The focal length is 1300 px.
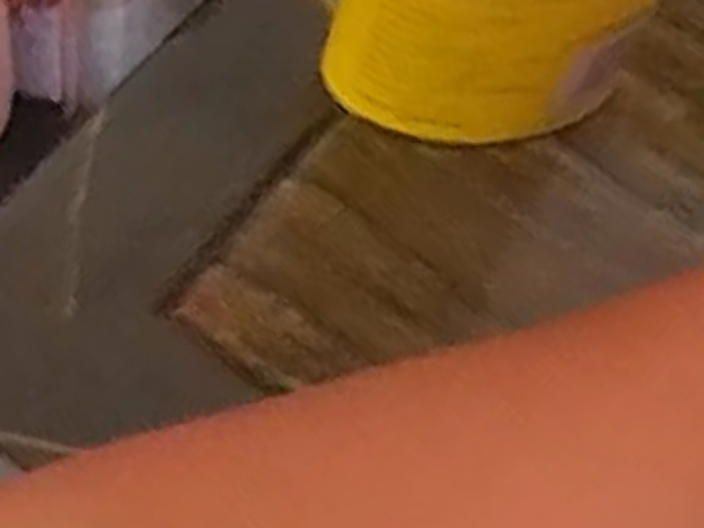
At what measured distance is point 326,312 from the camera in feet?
1.271

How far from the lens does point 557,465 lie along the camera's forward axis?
0.295 m

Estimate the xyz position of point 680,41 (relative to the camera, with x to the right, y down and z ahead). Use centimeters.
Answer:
(10.9, -7.3, 46.0)

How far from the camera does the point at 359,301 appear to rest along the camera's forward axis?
1.283 feet

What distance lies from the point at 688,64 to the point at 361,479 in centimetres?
23.8

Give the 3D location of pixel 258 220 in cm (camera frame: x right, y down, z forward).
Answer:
(-2.8, -1.3, 39.5)

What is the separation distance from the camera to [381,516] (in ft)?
0.904

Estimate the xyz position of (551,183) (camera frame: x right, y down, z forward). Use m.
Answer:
(0.063, -0.025, 0.429)

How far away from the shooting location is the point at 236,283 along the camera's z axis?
1.242 feet

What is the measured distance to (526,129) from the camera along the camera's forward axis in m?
0.428

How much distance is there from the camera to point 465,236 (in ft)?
1.355

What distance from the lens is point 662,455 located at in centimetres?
30.7

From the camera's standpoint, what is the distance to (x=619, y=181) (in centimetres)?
43.6
